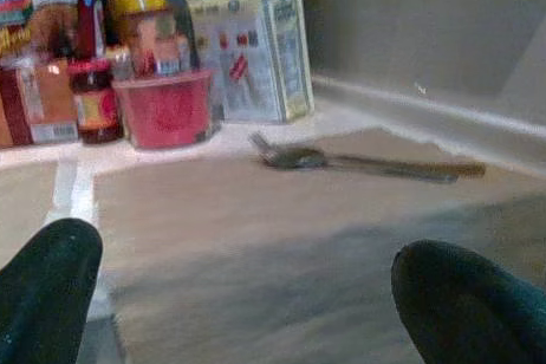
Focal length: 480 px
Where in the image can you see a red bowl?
(x=167, y=108)

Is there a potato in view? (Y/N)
N

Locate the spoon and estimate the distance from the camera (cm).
(x=353, y=162), 44.4 cm

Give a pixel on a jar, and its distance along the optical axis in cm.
(x=96, y=101), 63.2 cm

